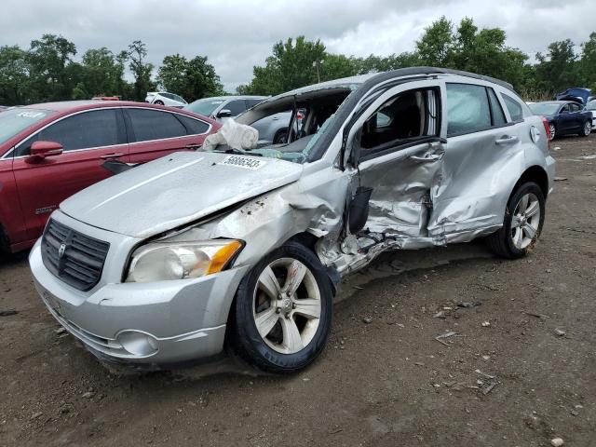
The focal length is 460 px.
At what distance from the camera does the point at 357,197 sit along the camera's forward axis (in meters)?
2.99

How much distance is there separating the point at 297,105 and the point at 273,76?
58082 mm

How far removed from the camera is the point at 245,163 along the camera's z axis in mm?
2850

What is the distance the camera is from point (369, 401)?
238 centimetres

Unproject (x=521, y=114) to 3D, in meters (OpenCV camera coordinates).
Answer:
(2.14, -1.05, 4.45)

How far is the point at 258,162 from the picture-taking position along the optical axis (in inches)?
111

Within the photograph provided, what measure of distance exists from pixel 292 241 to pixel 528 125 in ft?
9.68

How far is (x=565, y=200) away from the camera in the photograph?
22.5 feet

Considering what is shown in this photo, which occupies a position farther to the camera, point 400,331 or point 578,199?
point 578,199

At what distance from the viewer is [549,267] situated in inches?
163

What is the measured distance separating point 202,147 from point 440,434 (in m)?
2.54

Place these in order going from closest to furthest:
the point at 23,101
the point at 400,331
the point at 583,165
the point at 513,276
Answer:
the point at 400,331 → the point at 513,276 → the point at 583,165 → the point at 23,101

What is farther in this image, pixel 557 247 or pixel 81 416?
pixel 557 247

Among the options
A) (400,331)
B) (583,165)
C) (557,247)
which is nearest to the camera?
(400,331)

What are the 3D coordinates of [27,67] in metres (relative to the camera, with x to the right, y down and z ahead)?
(-34.29, -19.77, 58.94)

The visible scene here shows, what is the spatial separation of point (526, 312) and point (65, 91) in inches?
2549

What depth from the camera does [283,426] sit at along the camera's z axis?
2.22 meters

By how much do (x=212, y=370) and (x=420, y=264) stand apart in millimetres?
2308

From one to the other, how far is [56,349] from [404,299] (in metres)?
2.46

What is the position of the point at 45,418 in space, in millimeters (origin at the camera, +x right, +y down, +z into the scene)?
(-1280, 987, 2354)

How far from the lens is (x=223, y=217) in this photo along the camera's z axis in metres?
2.37

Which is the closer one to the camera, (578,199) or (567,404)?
(567,404)

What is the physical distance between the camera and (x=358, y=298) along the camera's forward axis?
3.60 m
